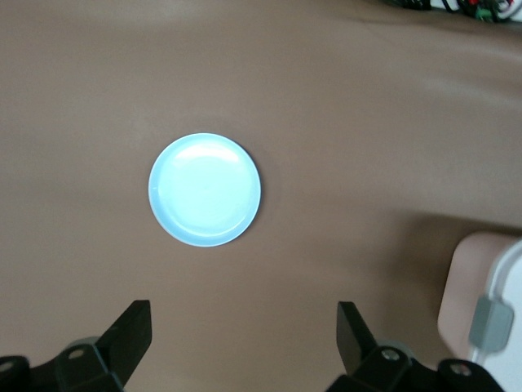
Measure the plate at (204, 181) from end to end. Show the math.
Actual size ≈ 18.6 cm
Endpoints: (204, 133), (204, 246)
Size in the image = 246 - 133 = 113 px
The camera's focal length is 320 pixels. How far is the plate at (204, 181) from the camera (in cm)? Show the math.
Distance = focal length × actual size / size in the image = 320 × 18.6 / 113 = 52.7 cm
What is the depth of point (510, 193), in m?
0.50
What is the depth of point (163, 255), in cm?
55.0
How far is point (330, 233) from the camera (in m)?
0.53
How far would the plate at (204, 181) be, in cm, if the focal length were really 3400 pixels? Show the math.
Distance = focal length × actual size / size in the image = 3400 × 18.6 / 113 = 559.6 cm
